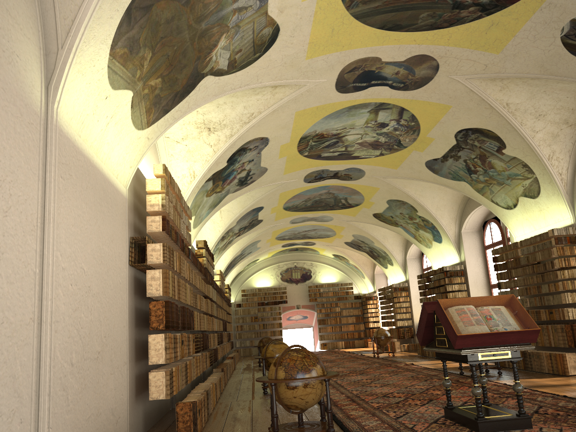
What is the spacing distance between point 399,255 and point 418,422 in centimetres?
2146

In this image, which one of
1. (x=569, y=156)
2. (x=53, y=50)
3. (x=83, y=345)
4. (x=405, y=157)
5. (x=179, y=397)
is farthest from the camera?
(x=405, y=157)

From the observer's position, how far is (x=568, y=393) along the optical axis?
10157 millimetres

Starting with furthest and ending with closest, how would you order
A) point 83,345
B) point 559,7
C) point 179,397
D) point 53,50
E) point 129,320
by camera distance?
point 179,397 > point 559,7 > point 129,320 > point 83,345 > point 53,50

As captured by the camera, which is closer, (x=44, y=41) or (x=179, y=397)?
(x=44, y=41)

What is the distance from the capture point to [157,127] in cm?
869

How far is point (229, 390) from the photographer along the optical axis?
15.2m

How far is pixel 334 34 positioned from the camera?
9882 mm

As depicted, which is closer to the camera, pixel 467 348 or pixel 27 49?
pixel 27 49

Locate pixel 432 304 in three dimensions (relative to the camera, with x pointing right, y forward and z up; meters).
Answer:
(2.45, 8.45, -1.33)

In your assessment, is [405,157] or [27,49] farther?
[405,157]

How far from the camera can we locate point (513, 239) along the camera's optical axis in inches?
679

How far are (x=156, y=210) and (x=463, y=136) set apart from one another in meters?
9.81

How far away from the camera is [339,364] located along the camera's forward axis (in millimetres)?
21690

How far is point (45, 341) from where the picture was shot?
486 centimetres

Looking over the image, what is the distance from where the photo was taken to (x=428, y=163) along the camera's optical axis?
17212mm

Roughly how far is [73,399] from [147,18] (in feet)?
15.3

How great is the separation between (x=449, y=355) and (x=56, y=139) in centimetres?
650

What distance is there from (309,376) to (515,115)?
9447 mm

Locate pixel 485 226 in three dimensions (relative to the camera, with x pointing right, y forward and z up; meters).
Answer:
(8.31, 20.97, -0.04)

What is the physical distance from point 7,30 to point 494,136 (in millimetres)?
12702

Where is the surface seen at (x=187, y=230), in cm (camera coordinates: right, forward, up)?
(-251, 1248, -11)

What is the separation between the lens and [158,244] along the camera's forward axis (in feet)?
28.7
